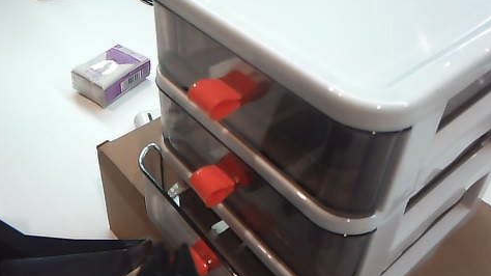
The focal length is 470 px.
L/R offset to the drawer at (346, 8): Right: 5.8cm.
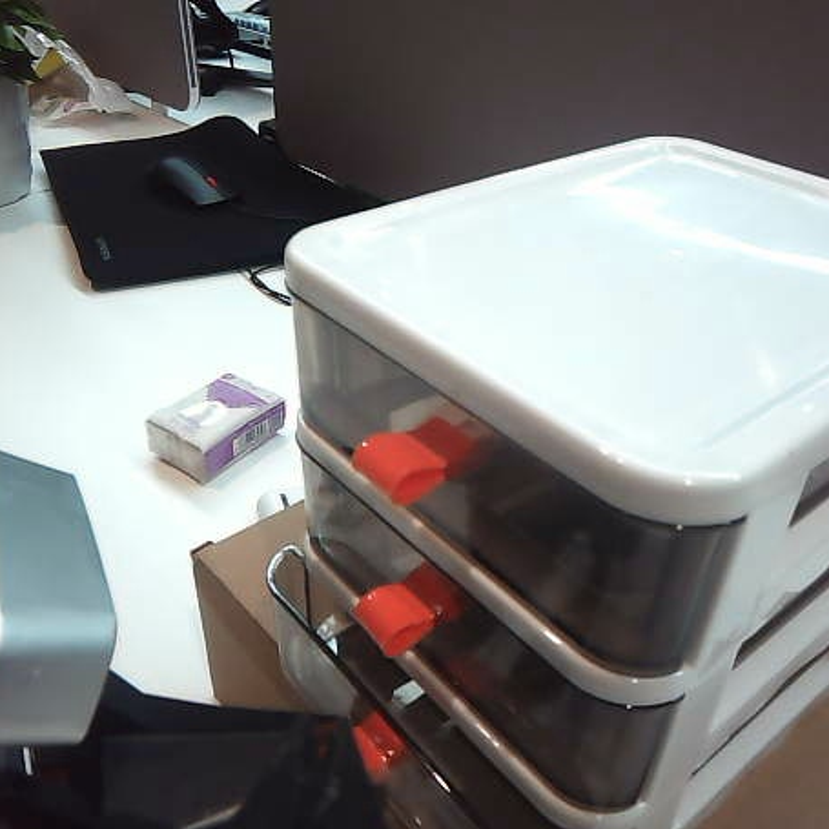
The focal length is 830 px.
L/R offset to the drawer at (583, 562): Right: 4.4cm.
